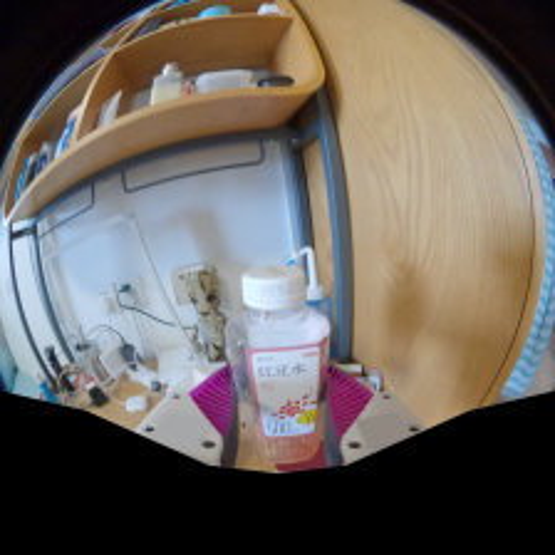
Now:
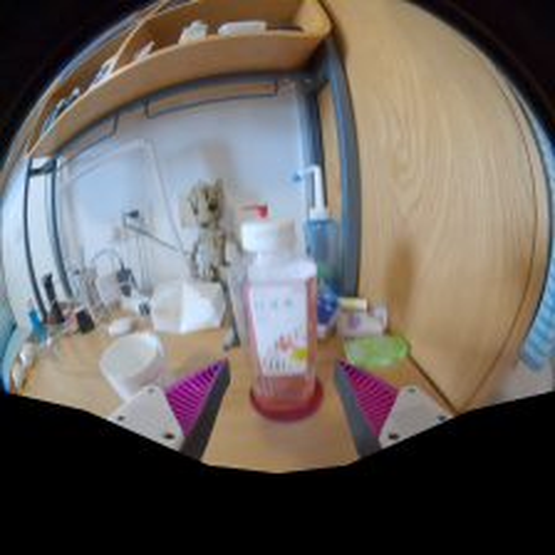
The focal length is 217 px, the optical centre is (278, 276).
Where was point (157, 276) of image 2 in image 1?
[158, 346]
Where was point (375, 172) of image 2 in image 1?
[368, 257]
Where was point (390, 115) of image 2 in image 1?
[388, 202]
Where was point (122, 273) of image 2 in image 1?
[125, 349]
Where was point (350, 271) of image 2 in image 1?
[345, 341]
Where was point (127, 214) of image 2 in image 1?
[120, 290]
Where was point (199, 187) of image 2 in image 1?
[194, 278]
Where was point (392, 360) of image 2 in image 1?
hidden
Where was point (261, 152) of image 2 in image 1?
[248, 220]
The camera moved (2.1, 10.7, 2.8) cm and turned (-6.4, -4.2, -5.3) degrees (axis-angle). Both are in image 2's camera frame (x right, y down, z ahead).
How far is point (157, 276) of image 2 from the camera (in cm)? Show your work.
In image 1: (158, 346)
Lens distortion: too large to triangulate
Depth ≈ 53.3 cm
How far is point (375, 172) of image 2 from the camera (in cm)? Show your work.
In image 1: (368, 257)
Lens distortion: too large to triangulate
Depth ≈ 27.4 cm
